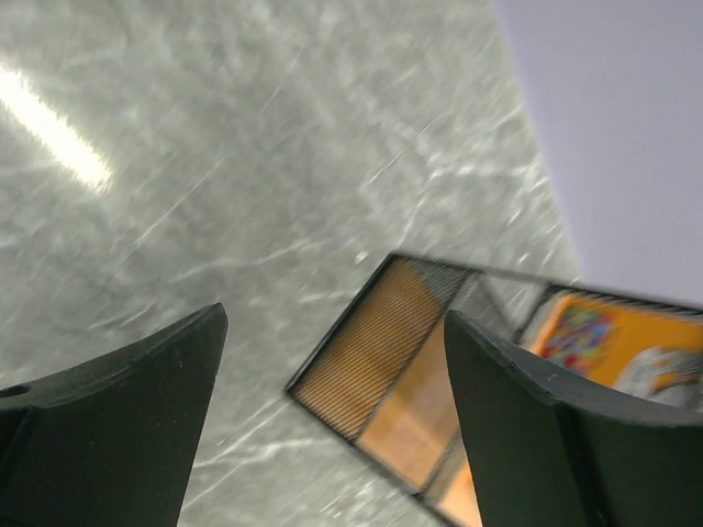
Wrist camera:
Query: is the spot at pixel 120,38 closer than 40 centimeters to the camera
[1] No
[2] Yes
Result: 2
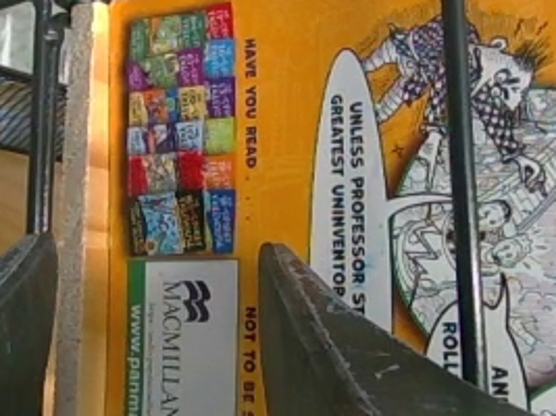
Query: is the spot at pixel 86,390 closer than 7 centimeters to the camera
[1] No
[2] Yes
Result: 1
